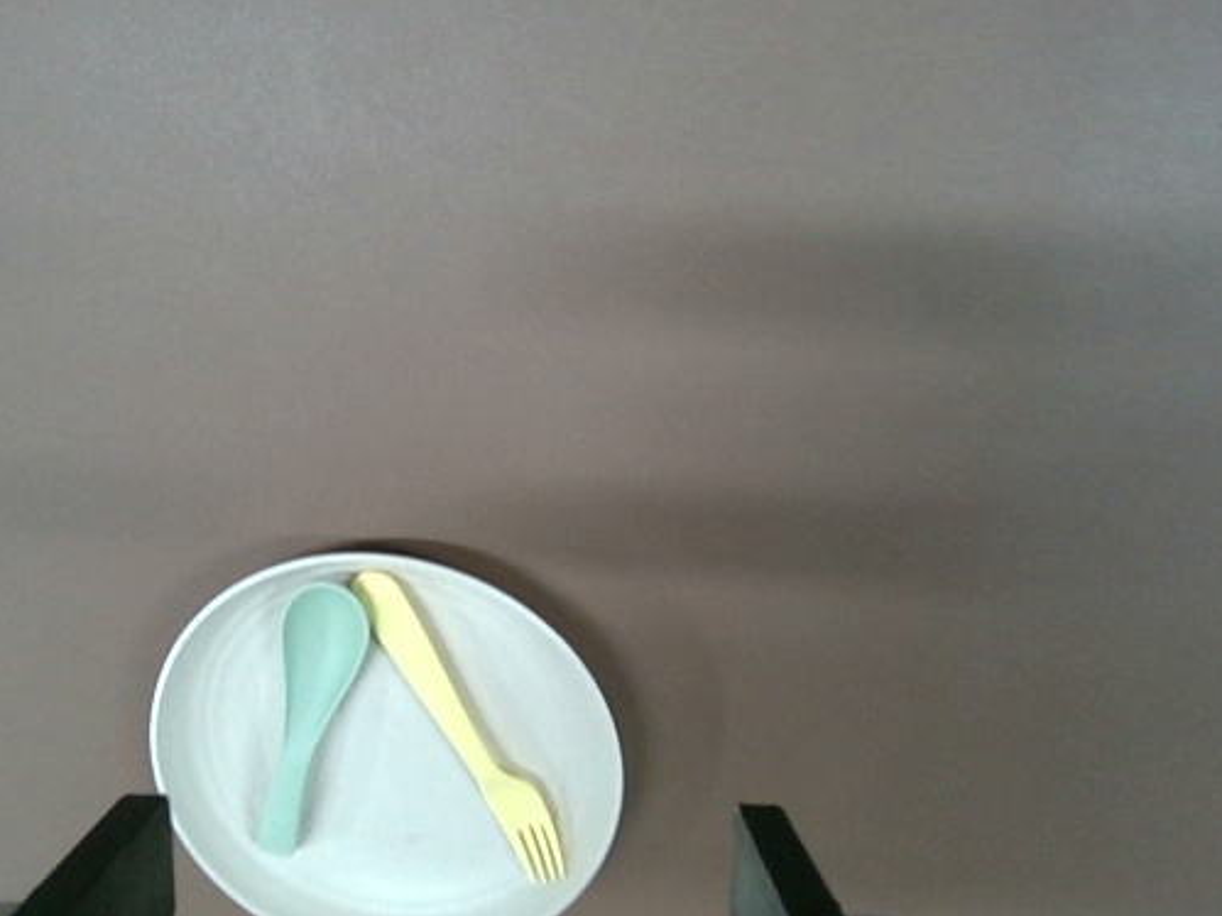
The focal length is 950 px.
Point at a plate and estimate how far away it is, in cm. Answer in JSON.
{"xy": [405, 878], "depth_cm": 43.6}
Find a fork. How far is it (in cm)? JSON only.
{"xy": [515, 799], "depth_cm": 41.0}
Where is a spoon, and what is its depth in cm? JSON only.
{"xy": [324, 620], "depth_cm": 37.8}
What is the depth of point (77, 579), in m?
0.404
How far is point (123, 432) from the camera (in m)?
0.380
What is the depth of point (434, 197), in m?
0.340
